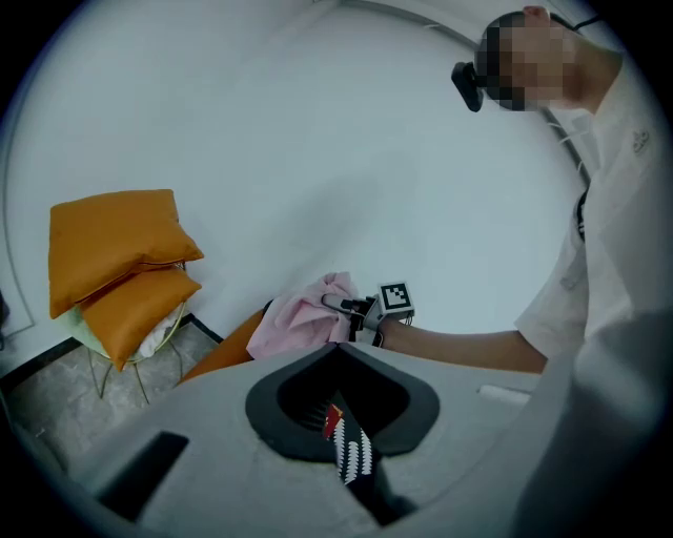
(1) Depth reading at the spot at pixel 257,244? A rough figure will do.
Solution: ~728 mm
(2) Where along the depth axis is the spot at pixel 368,254, counting from the camera? A rough figure will do.
Solution: ~684 mm
(3) Of the spot at pixel 439,163 and the spot at pixel 480,325, which sits deeper in the scene?
Solution: The spot at pixel 480,325
(4) Could you estimate how far the spot at pixel 369,199 is from the camera? A rough figure will do.
Solution: ~635 mm
(5) Let me know the depth of the spot at pixel 392,199. A rough figure will do.
Solution: ~624 mm
(6) How far from the camera would you say the spot at pixel 273,132 is? A rough figure will do.
Solution: ~599 mm
